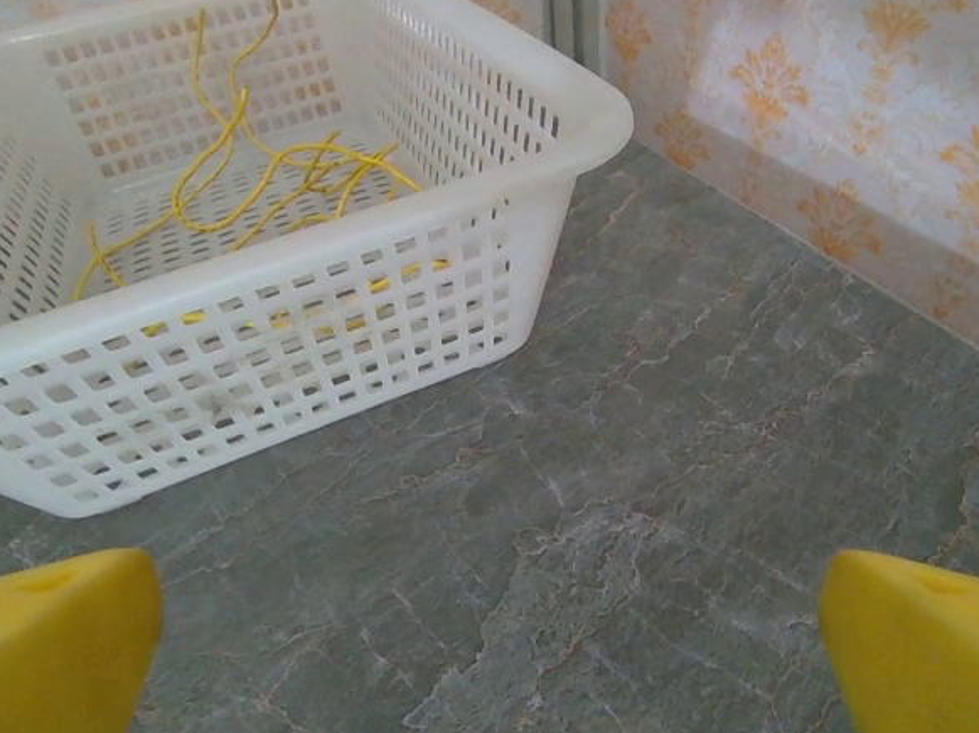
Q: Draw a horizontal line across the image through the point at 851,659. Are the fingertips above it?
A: yes
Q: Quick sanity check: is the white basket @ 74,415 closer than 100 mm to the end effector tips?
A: no
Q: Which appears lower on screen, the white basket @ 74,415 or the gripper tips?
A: the gripper tips
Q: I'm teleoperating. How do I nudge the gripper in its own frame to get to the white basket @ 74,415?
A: 122 mm to the left / 33 mm down / 94 mm forward
